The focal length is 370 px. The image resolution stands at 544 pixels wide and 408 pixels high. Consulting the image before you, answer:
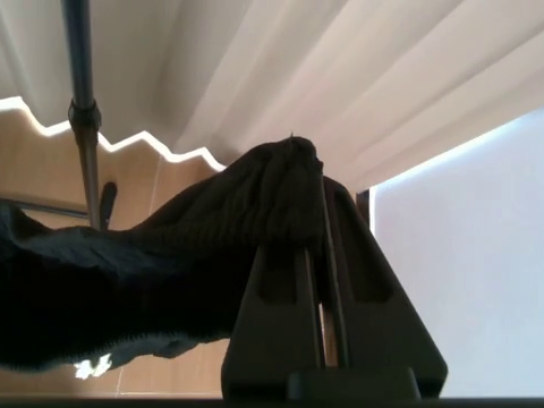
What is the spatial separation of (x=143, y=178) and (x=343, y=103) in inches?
26.76

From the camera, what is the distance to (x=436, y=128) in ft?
3.25

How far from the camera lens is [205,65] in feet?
2.82

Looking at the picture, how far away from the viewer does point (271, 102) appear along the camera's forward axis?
961 millimetres

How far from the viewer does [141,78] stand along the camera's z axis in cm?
93.2

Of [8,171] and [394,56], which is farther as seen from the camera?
[8,171]

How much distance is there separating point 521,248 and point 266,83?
30.31 inches

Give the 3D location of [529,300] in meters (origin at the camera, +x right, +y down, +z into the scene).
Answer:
(0.636, 0.239, 0.865)

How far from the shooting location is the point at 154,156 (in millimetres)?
1225

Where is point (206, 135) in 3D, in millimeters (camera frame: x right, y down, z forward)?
(-203, -216, 1144)

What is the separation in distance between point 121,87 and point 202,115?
0.22 m

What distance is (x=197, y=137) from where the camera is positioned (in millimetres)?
1162

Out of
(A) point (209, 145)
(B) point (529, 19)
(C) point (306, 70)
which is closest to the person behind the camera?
(B) point (529, 19)

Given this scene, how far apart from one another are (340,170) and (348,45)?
0.56 metres

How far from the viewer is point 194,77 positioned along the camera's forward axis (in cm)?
90.9

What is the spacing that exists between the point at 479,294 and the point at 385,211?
1.428ft

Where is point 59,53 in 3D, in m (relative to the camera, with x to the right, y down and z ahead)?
(-0.504, -0.357, 0.862)

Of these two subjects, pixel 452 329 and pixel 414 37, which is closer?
pixel 414 37

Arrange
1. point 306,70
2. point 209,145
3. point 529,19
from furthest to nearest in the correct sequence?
point 209,145, point 306,70, point 529,19

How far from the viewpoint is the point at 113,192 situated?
43.92 inches

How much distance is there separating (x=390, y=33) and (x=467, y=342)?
2.753ft

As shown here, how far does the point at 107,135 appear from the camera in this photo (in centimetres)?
118.6
